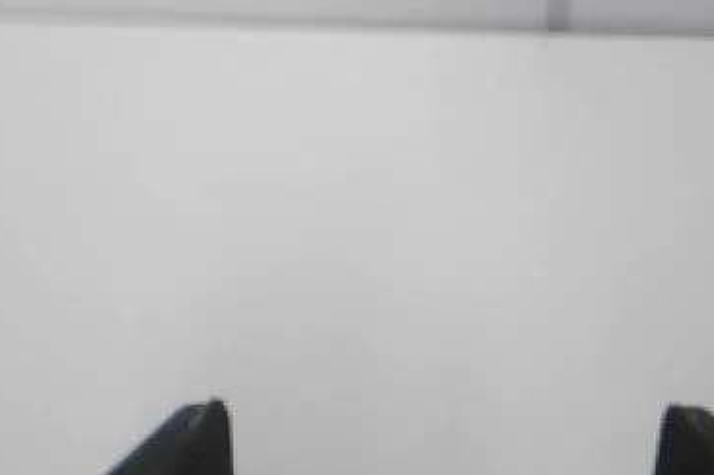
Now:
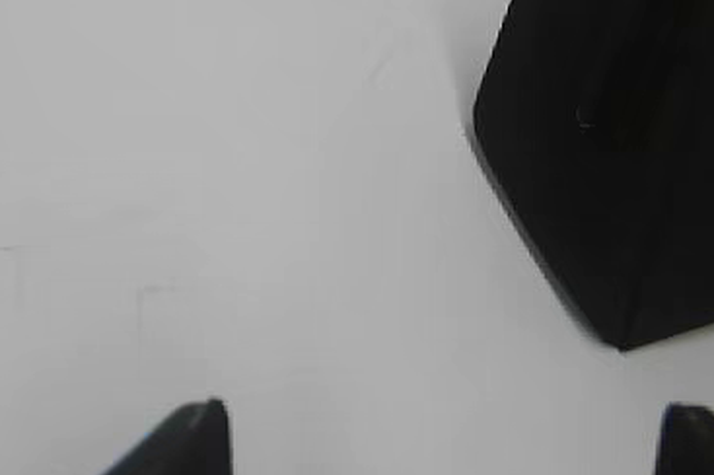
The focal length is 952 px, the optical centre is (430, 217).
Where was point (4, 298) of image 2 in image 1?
out of view
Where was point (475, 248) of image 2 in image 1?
out of view
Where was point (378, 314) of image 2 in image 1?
out of view
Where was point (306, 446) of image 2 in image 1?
out of view
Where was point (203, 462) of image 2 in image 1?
on the gripper
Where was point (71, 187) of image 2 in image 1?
out of view
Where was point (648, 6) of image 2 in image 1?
out of view
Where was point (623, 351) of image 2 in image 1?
out of view
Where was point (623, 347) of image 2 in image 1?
out of view
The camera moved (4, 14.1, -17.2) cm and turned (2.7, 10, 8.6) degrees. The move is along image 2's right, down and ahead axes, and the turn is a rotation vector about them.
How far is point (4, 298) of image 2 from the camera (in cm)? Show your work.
Same point in image 1: out of view, so can't triangulate
Depth ≈ 43.5 cm
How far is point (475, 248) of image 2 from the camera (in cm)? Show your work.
Same point in image 1: out of view, so can't triangulate
Depth ≈ 46.5 cm
